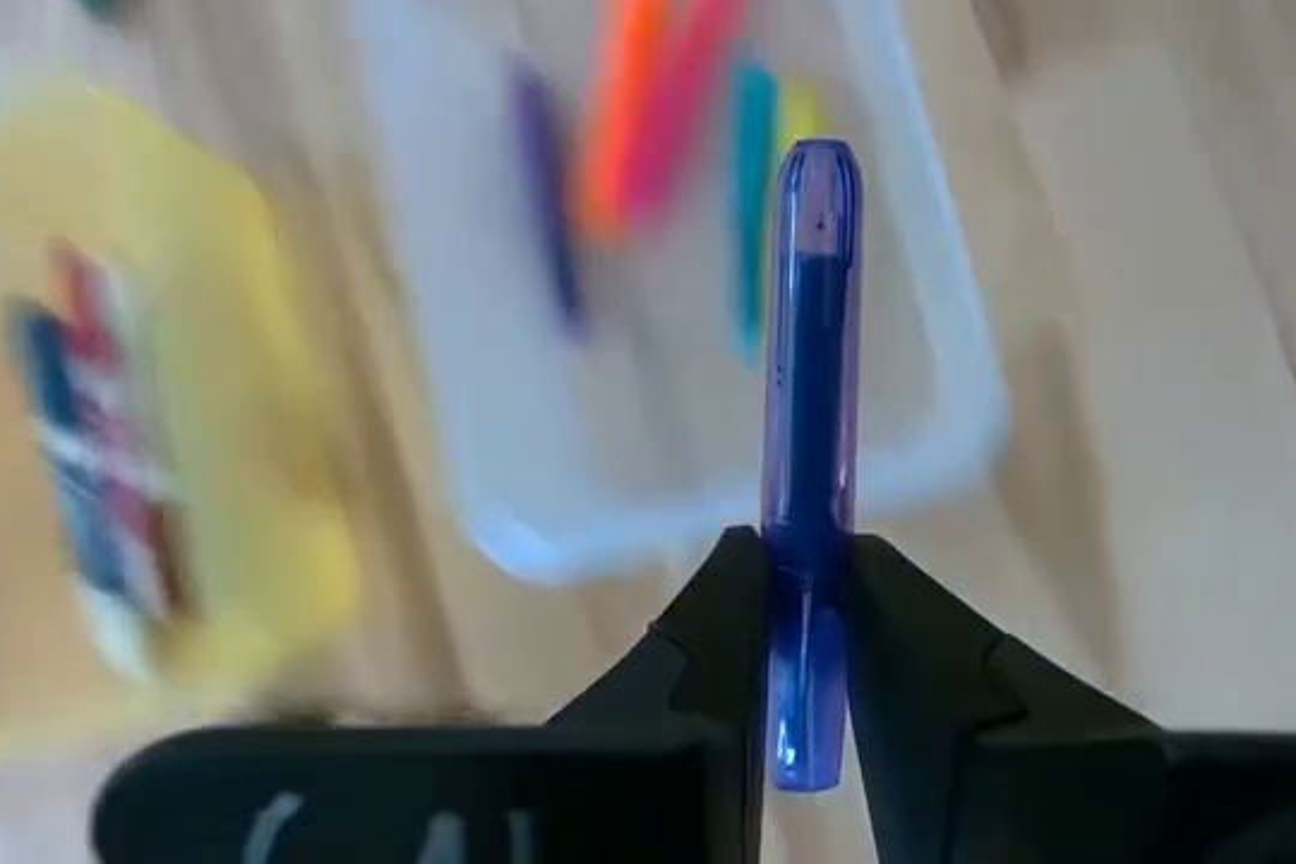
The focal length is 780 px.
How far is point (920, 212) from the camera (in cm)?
22.5
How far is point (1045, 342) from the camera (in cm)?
21.9
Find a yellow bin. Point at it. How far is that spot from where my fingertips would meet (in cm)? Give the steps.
Where the fingertips would meet: pixel (816, 577), depth ≈ 11.0 cm
Yellow bin: pixel (92, 178), depth ≈ 29.6 cm
Ahead = object depth − fingertip depth = 29.6 − 11.0 = 18.6 cm
Right of the fingertips ≈ -26.1 cm
Down from the fingertips ≈ -12.0 cm
Total distance = √(ahead² + right² + down²) = √(18.6² + (-26.1)² + (-12.0)²) = 34.2 cm
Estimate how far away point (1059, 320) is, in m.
0.218
